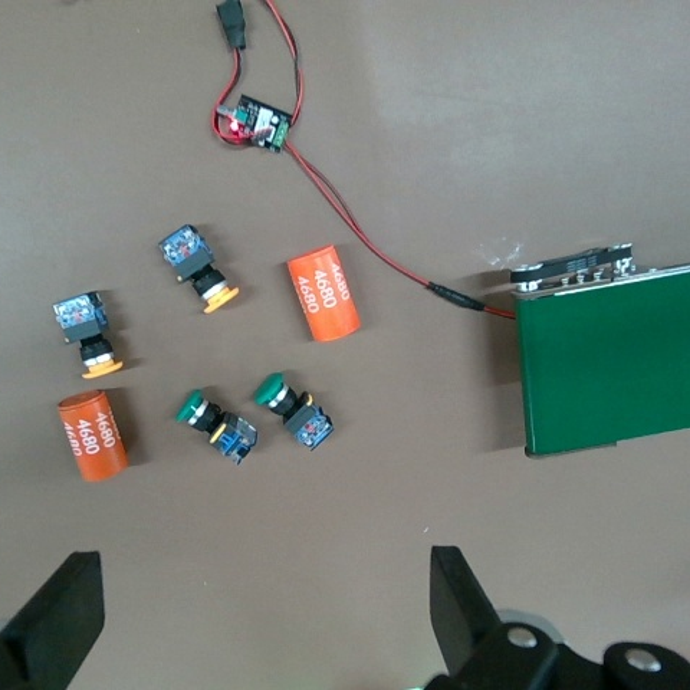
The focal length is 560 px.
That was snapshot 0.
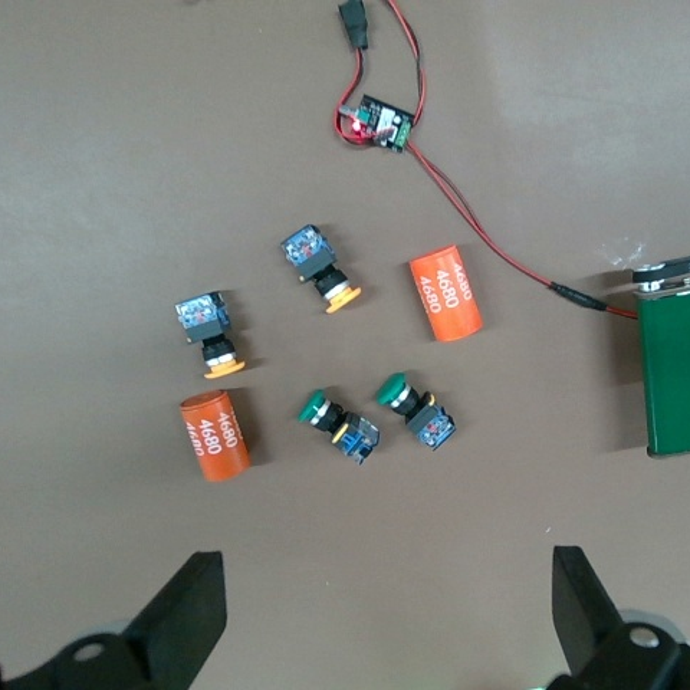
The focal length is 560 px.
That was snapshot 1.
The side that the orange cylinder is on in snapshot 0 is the left.
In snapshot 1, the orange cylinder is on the left.
